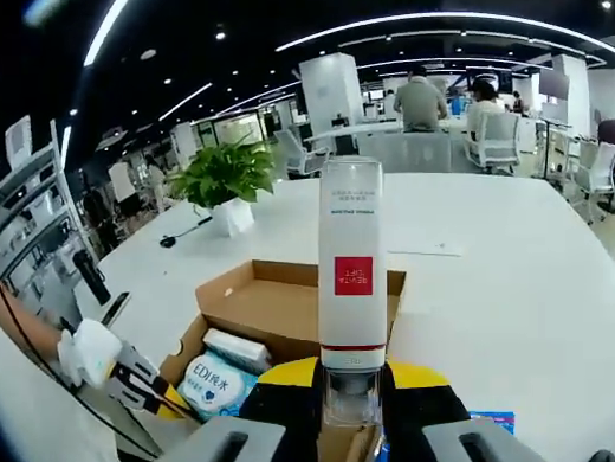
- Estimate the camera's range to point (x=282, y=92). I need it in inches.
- Maybe 222.3 in.
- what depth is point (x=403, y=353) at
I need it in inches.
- Point (x=403, y=353) sits about 12.2 in away.
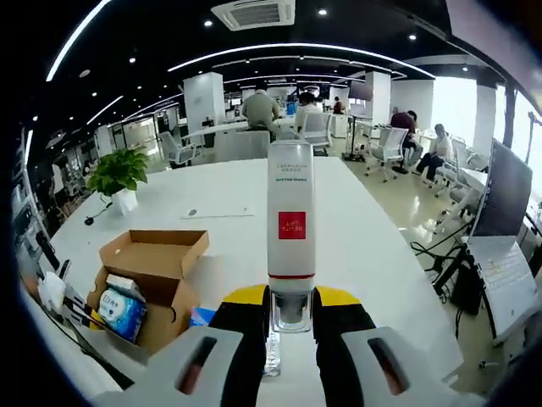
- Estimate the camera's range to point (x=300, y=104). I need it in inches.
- Maybe 95.8 in.
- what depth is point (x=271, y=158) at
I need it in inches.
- Point (x=271, y=158) sits about 3.8 in away.
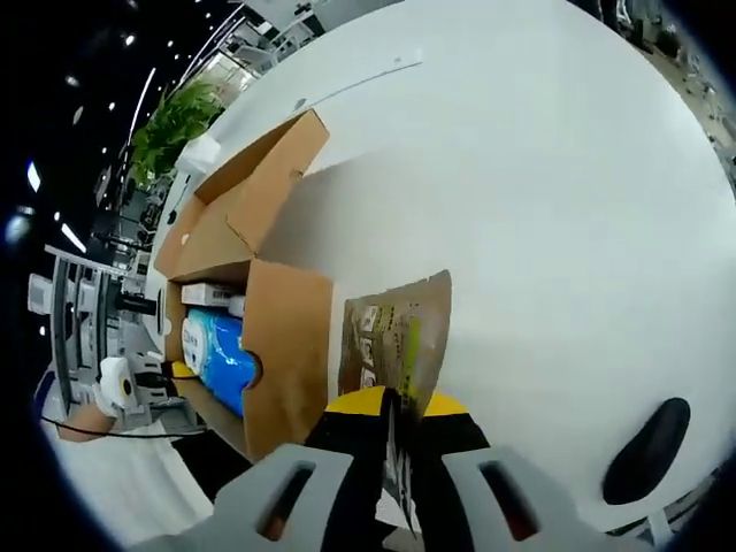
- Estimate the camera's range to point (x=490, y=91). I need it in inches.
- Maybe 7.3 in.
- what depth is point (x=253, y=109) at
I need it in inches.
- Point (x=253, y=109) sits about 20.4 in away.
